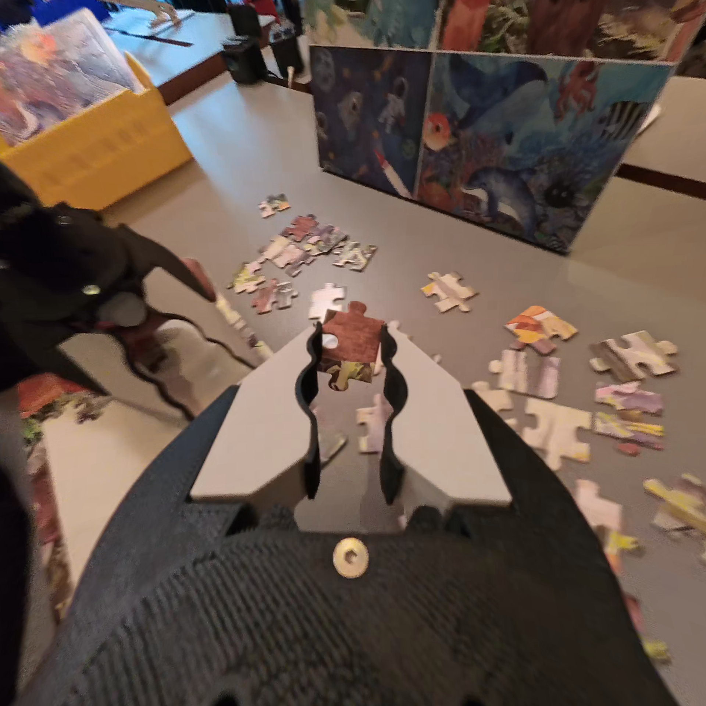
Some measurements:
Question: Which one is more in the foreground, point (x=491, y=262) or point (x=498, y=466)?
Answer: When point (x=491, y=262) and point (x=498, y=466) are compared by distance to the camera, the closer is point (x=498, y=466).

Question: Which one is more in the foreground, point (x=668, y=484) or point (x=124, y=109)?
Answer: When point (x=668, y=484) and point (x=124, y=109) are compared by distance to the camera, the closer is point (x=668, y=484).

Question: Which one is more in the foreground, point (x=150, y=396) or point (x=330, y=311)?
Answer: When point (x=150, y=396) and point (x=330, y=311) are compared by distance to the camera, the closer is point (x=330, y=311).

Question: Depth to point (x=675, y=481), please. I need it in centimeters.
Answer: The camera sees point (x=675, y=481) at a depth of 15.7cm.

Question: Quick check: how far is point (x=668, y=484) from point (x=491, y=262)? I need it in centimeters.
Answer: Point (x=668, y=484) and point (x=491, y=262) are 18.1cm apart.

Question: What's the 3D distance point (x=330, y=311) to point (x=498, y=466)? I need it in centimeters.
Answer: A straight line from point (x=330, y=311) to point (x=498, y=466) would be 11.0cm long.

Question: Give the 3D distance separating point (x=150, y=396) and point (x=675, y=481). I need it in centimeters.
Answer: Between point (x=150, y=396) and point (x=675, y=481), the distance is 31.1cm.

